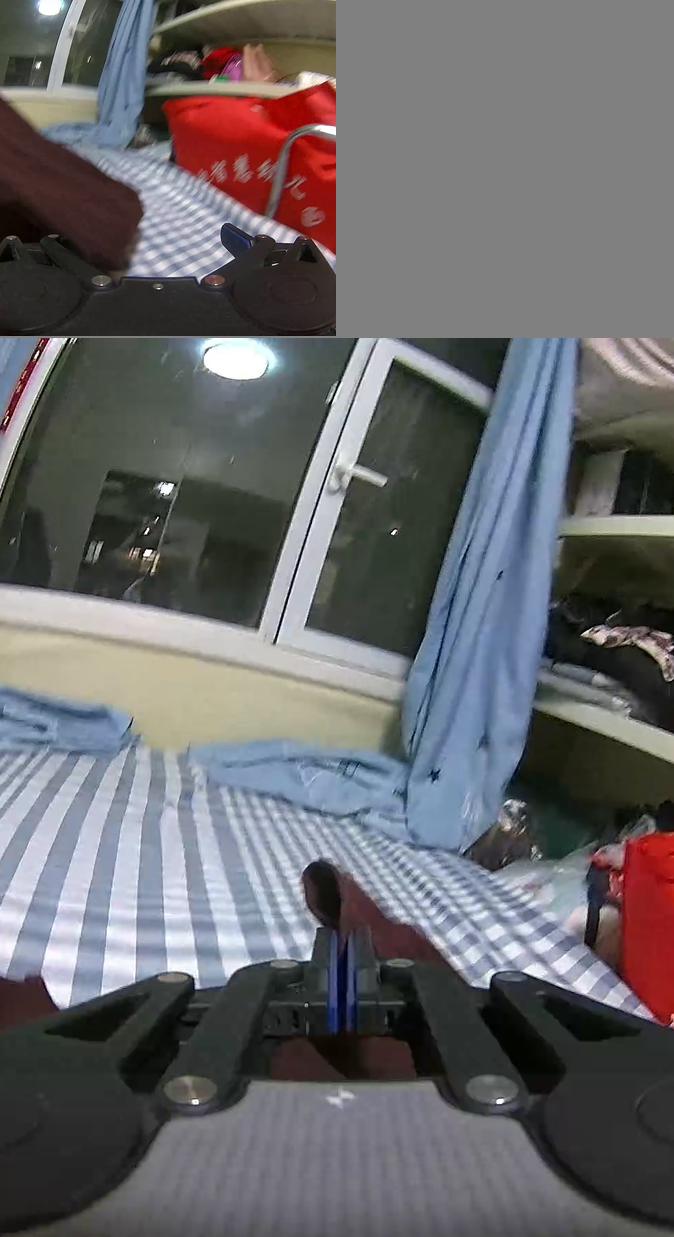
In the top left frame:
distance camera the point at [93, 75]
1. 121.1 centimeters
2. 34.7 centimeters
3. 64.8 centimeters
1
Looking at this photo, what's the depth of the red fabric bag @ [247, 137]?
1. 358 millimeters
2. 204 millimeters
1
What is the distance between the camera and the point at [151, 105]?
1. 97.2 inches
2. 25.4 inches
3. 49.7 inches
3
